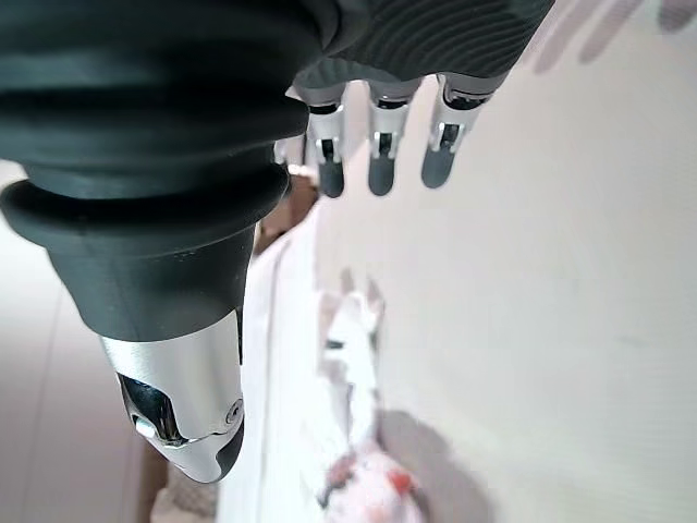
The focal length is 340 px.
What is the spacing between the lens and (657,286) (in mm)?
157

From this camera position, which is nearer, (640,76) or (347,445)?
(640,76)

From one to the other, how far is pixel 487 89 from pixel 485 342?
0.527 feet

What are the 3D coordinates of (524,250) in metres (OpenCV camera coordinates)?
(0.116, -0.016, 0.206)

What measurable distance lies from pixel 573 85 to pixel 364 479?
0.290 metres

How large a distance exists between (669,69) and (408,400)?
9.83 inches

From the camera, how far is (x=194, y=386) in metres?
0.069

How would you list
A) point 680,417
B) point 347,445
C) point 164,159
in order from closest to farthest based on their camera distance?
point 164,159 < point 680,417 < point 347,445

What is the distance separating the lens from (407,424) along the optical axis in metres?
0.265

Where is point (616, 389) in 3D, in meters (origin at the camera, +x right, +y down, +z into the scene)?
(0.135, 0.054, 0.162)

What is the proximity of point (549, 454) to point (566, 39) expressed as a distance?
239mm

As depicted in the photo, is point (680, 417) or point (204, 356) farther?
point (680, 417)

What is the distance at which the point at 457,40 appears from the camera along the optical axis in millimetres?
74

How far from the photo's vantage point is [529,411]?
0.191 meters

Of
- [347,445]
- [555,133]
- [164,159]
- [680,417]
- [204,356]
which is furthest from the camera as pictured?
[347,445]

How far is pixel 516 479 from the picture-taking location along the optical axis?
0.193m

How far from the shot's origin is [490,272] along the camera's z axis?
8.75 inches

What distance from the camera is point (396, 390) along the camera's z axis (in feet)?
0.920

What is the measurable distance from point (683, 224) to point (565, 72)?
0.362ft

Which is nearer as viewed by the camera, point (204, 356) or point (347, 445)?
point (204, 356)

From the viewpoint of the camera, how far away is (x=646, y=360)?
6.13 inches

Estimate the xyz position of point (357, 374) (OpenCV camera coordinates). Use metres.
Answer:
(0.024, 0.094, 0.329)

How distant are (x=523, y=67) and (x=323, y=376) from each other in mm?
303
